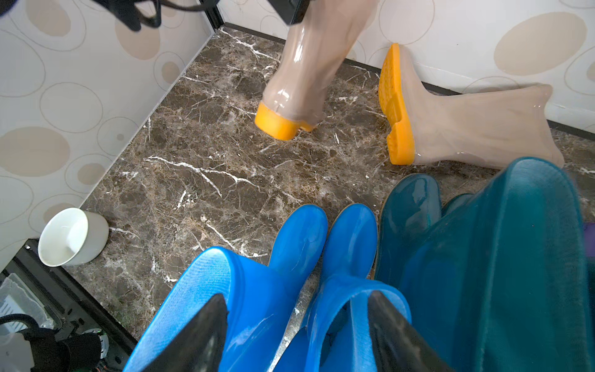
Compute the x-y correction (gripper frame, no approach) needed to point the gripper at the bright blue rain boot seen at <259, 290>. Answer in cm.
To center the bright blue rain boot seen at <259, 290> on the tool axis, the gripper moves 3.3 cm left and 6.5 cm down.
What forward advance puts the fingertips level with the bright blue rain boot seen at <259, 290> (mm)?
The bright blue rain boot seen at <259, 290> is 57 mm ahead.
